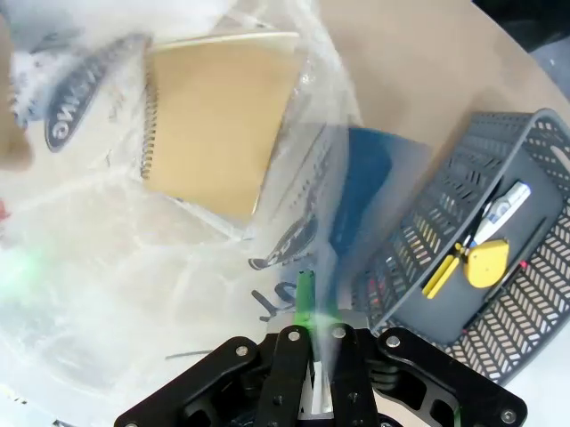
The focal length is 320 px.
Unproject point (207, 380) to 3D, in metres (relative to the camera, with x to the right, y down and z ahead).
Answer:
(-0.023, 0.047, 0.085)

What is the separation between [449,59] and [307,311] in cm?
25.6

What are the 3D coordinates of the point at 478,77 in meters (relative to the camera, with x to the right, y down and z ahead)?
(0.179, -0.132, 0.242)

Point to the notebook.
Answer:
(219, 121)

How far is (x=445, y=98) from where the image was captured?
251 millimetres

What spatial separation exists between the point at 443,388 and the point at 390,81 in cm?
24.7

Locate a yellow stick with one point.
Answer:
(441,275)

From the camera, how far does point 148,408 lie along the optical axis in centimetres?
7.3

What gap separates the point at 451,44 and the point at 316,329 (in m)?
0.273

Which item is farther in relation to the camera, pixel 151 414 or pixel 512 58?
pixel 512 58

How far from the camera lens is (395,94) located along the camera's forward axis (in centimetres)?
25.4

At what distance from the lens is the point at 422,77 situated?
247mm

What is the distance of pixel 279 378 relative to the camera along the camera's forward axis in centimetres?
8.3

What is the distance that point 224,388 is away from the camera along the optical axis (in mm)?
89

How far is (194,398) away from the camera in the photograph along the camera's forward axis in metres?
0.079

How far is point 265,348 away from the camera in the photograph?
102 mm

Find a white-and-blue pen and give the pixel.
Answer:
(500, 205)

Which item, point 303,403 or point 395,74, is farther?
point 395,74

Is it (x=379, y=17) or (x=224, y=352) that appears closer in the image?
(x=224, y=352)

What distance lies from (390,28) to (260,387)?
0.910ft
